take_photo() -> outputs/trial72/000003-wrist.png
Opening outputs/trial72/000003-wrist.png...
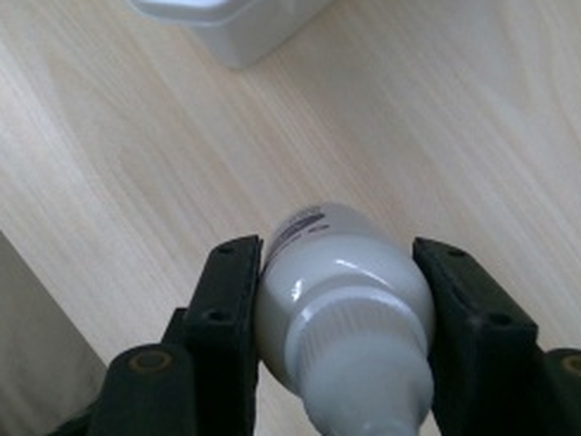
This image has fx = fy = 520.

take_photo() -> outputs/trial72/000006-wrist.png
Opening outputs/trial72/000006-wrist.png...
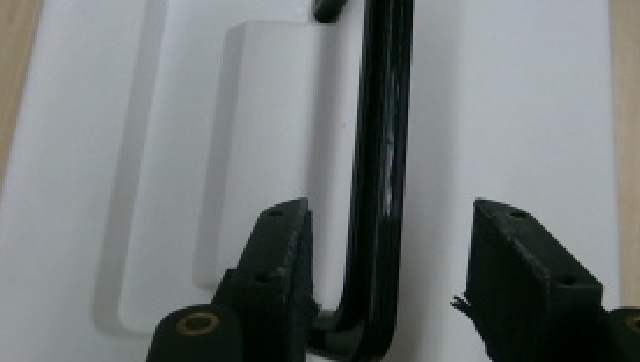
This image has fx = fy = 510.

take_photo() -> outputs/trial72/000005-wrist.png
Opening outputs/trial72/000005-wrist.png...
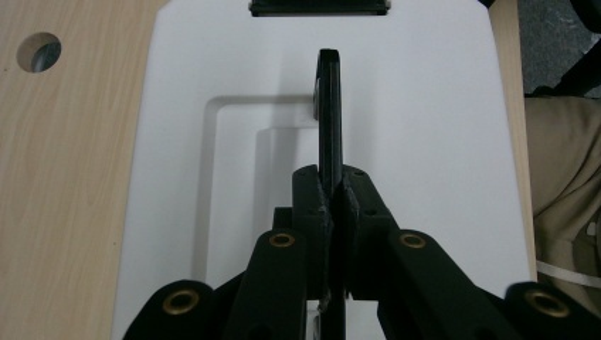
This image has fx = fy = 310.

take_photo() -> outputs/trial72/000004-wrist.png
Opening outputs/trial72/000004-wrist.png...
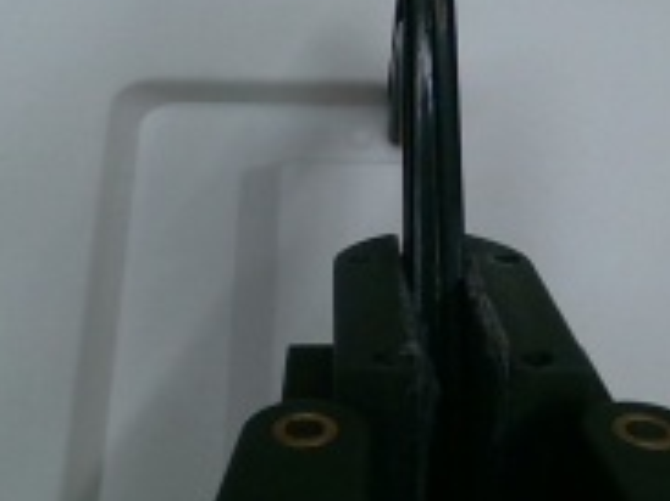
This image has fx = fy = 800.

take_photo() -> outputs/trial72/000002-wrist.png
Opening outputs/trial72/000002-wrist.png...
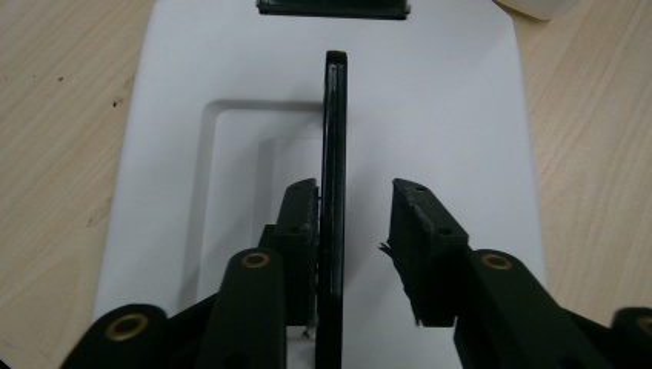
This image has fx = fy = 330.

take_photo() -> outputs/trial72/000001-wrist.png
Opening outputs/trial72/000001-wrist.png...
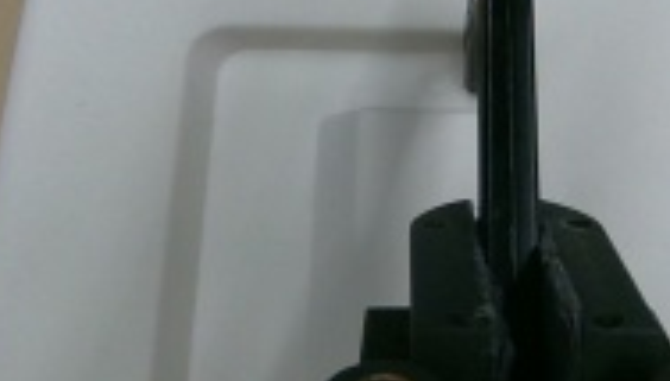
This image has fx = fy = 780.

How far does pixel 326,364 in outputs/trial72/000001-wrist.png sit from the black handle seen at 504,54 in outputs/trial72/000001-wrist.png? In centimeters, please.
around 9.2 cm
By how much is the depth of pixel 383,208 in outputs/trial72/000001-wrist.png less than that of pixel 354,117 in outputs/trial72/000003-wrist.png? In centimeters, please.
5.8 cm
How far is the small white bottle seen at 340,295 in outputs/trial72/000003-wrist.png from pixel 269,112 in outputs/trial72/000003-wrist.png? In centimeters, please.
around 17.5 cm
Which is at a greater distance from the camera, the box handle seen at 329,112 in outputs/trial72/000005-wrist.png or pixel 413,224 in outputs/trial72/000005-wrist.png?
pixel 413,224 in outputs/trial72/000005-wrist.png
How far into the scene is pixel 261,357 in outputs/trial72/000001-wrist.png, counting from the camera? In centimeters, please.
around 18.1 cm
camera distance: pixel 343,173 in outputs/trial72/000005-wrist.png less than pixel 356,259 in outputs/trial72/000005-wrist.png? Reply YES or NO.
NO
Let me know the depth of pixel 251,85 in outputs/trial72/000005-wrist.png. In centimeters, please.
around 20.1 cm
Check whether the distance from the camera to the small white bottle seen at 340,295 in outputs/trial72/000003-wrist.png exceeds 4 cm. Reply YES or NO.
YES
